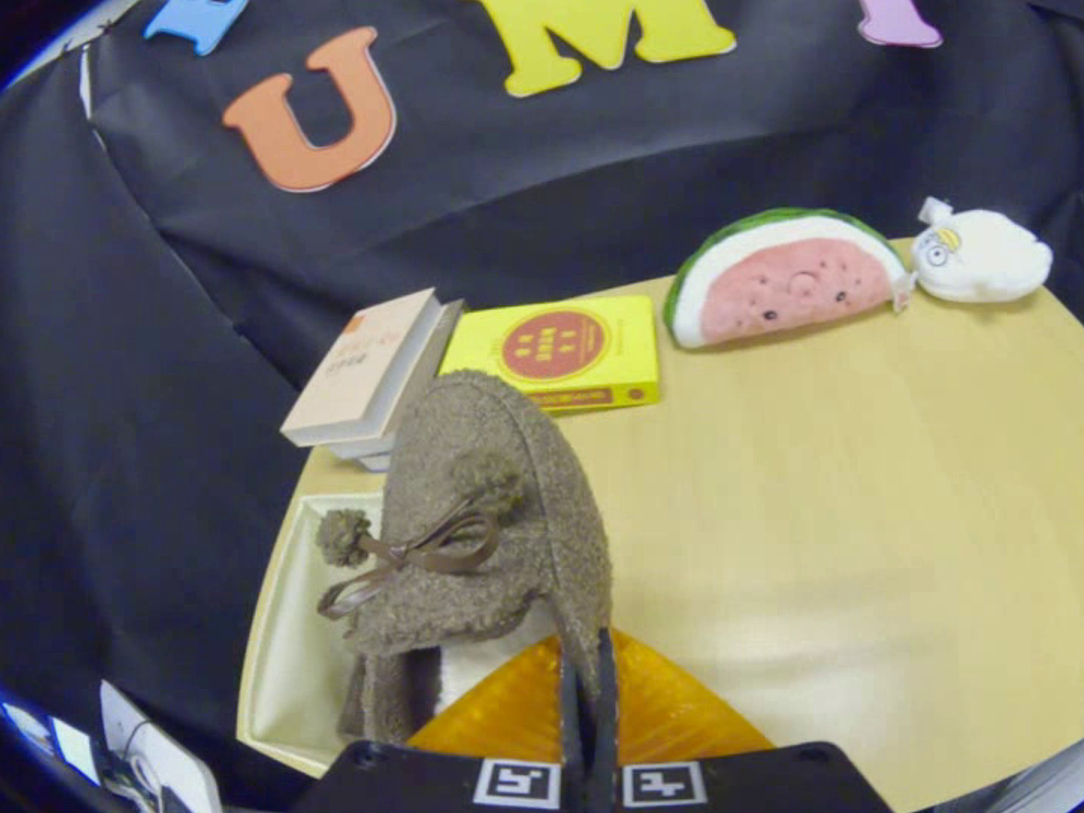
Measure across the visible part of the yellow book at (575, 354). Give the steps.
Real size ≈ 26.9 cm
Opposite edges: (440, 367), (657, 347)
Size in the image = √((657 − 440)² + (367 − 347)²) = 218 px
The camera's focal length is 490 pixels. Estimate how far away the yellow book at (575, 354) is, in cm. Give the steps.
Distance from the camera = focal length × real size / size in the image = 490 × 26.9 / 218 = 60.5 cm
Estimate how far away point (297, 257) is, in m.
0.760
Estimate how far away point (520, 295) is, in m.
0.862
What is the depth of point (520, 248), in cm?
78.9
